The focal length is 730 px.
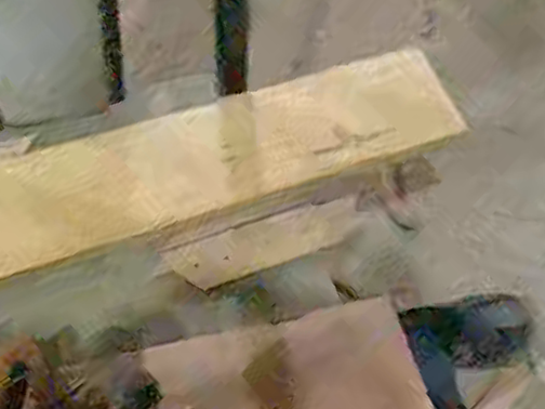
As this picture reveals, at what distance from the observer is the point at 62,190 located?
25.46 inches

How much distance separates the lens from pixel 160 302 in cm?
59.6

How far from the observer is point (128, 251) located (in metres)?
0.607

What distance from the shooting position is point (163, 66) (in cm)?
69.1

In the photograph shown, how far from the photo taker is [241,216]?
628 mm

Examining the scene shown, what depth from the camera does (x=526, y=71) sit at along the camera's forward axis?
51.99 inches

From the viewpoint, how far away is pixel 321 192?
25.28 inches

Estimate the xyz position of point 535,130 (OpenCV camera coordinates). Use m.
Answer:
(0.455, -0.127, 1.280)

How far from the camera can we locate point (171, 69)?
0.700 metres

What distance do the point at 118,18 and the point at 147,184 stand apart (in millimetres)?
145

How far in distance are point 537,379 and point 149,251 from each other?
629mm

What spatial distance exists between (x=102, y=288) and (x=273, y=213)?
157 mm

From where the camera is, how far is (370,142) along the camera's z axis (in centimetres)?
65.9

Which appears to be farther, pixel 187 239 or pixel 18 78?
pixel 18 78

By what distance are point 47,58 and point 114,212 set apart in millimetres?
184

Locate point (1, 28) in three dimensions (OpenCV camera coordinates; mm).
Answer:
(-248, -160, 673)

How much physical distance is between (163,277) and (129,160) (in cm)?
11.9

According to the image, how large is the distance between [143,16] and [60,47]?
0.142m

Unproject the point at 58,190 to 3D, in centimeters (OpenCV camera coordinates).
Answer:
(-19.0, -1.1, 64.7)
